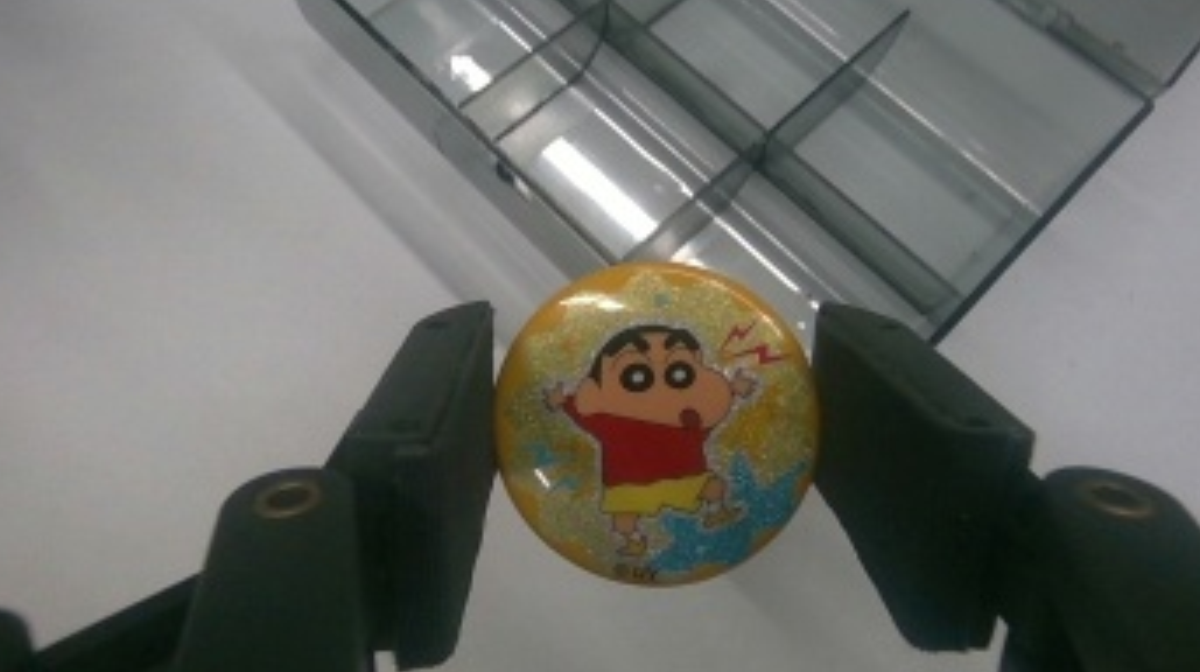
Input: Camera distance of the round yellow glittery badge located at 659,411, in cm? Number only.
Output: 8.5
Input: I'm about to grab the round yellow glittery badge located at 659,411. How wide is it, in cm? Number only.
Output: 3.6
